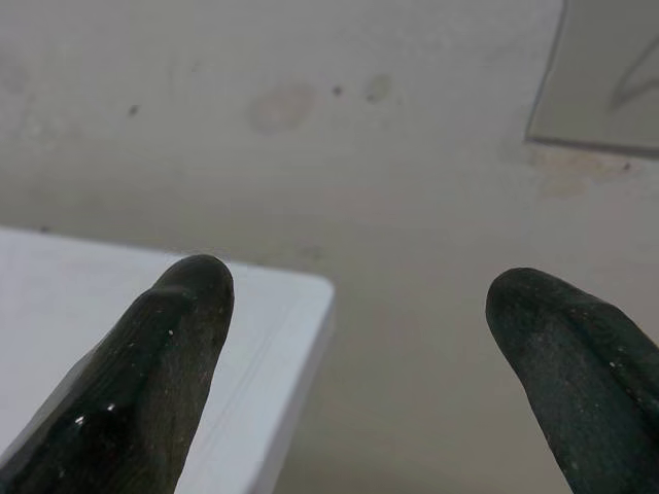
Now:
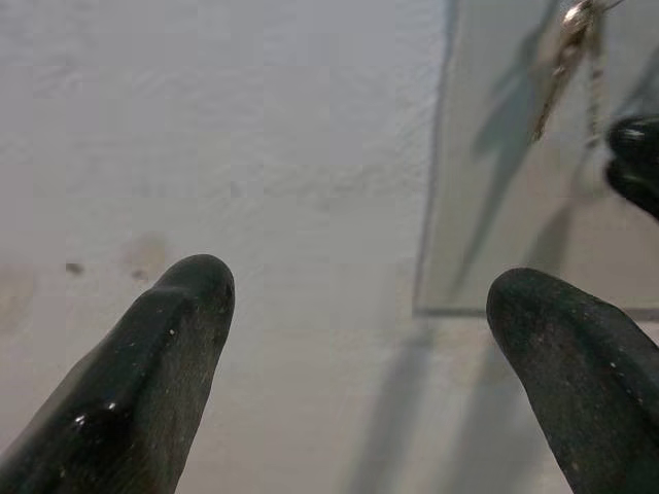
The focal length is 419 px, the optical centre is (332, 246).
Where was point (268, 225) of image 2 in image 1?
[449, 74]
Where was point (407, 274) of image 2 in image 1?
[525, 113]
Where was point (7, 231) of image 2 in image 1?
[309, 65]
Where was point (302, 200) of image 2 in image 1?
[472, 59]
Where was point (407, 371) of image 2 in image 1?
[512, 182]
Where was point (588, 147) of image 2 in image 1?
[656, 34]
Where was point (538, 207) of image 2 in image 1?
[616, 74]
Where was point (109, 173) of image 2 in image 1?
[371, 35]
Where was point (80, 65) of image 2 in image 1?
out of view
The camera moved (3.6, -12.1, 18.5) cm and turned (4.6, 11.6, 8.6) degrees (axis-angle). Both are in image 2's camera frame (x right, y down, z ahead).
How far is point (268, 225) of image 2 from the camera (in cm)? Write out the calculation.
Same point in image 1: (449, 74)
Lens distortion: small
Without the rotation = (449, 74) rotated by (-4.6, -11.6, -8.6) degrees = (337, 108)
Disparity in y = 108 - 225 = -117 px
Pixels from centre = 108 - 246 = -138 px
Depth = (focal length * move down - pixels from centre * move ahead) / disparity = (419 * (-12.1) - (-138) * 18.5) / (-117) = (-5069.9 - (-2553)) / (-117) = -2516.9 / (-117) = 21.5 cm
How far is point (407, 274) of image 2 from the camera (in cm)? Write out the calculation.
Same point in image 1: (525, 113)
Lens distortion: small
Without the rotation = (525, 113) rotated by (-4.6, -11.6, -8.6) degrees = (410, 137)
Disparity in y = 137 - 274 = -137 px
Pixels from centre = 137 - 246 = -109 px
Depth = (focal length * move down - pixels from centre * move ahead) / disparity = (419 * (-12.1) - (-109) * 18.5) / (-137) = (-5069.9 - (-2016.5)) / (-137) = -3053.4 / (-137) = 22.3 cm
